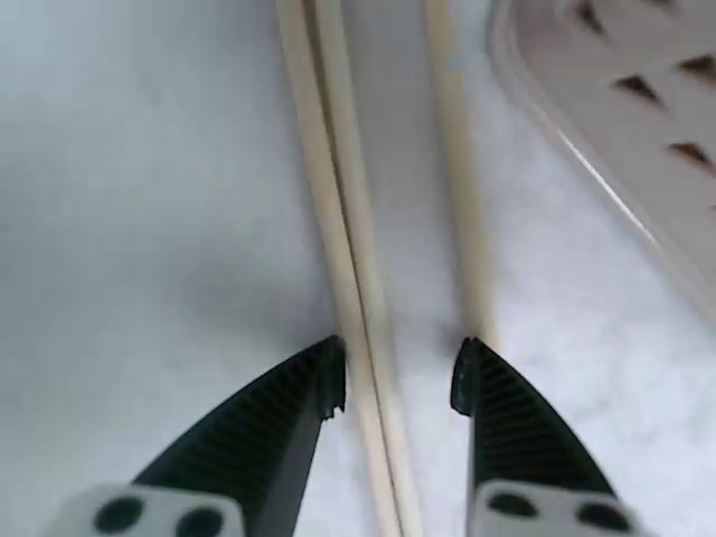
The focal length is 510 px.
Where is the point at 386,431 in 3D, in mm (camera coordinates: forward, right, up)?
(151, 10, -51)

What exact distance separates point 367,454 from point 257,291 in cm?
6.0

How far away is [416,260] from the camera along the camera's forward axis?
0.142 metres

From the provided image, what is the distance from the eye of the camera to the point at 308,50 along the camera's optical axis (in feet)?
0.412

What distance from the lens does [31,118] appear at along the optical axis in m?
0.123

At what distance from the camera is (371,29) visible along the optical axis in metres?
0.127

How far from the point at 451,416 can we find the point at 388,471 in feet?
0.083

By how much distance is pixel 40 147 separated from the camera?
125 millimetres

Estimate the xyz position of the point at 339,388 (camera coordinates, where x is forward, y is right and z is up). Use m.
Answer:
(0.127, -0.003, -0.032)

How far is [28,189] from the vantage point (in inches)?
4.98

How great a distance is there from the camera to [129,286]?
134 mm

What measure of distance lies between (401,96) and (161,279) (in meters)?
0.079

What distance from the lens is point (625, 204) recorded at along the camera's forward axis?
0.141 metres

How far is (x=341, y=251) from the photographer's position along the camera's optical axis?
137mm

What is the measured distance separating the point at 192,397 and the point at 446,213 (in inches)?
3.43

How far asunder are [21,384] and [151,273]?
45 mm

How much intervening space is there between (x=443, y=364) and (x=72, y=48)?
0.415ft

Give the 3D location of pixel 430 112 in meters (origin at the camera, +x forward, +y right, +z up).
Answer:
(0.134, 0.021, 0.039)
